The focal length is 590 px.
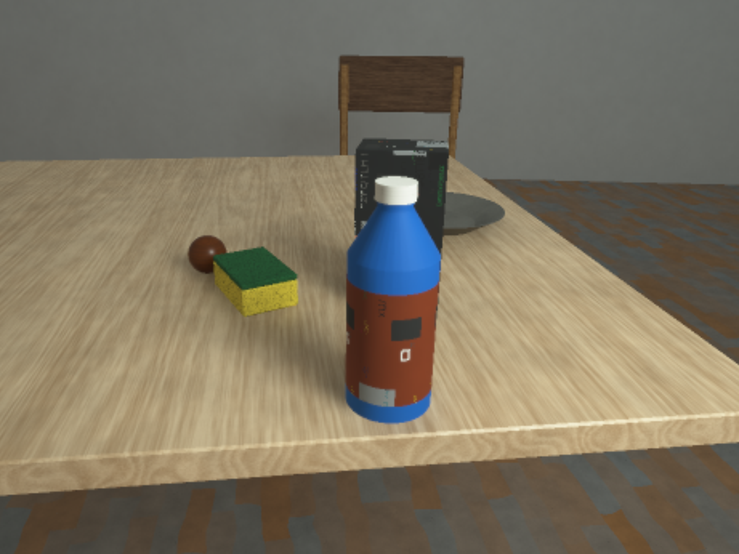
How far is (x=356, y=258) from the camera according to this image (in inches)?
16.36

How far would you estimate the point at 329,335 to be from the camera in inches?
22.58

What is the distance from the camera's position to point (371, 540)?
3.874 feet

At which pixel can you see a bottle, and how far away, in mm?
(391, 308), 413 mm

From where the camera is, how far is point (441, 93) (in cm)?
199.7

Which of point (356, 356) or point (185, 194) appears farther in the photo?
point (185, 194)

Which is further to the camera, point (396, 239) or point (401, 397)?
point (401, 397)

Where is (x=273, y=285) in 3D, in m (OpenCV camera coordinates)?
(-0.100, 0.009, 0.607)

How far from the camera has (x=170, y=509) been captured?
122.8 cm

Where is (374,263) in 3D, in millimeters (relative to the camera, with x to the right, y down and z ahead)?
(3, -10, 406)

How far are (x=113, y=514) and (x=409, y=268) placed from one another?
1097 mm

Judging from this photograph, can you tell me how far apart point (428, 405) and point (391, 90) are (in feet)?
5.567

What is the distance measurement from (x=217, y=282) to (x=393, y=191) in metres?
0.331

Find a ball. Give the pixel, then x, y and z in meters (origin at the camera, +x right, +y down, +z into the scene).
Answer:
(205, 253), at (-0.190, -0.027, 0.677)

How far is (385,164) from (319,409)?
24.5cm

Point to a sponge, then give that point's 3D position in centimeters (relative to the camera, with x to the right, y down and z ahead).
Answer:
[255,281], at (-11.7, 0.4, 59.8)

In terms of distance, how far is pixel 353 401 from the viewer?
0.460 m

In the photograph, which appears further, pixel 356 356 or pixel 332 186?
pixel 332 186

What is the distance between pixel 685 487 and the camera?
135.1 cm

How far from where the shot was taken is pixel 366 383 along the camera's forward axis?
1.456 feet
